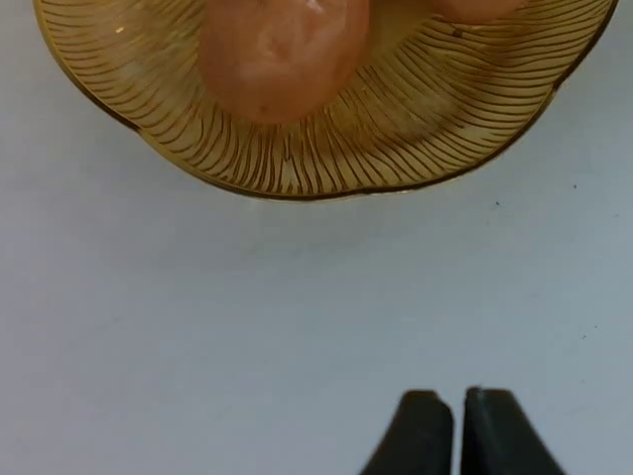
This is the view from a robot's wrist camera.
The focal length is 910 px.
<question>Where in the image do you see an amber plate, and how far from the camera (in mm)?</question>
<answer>(91, 57), 388 mm</answer>
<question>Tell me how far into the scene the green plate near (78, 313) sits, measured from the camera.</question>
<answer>not in view</answer>
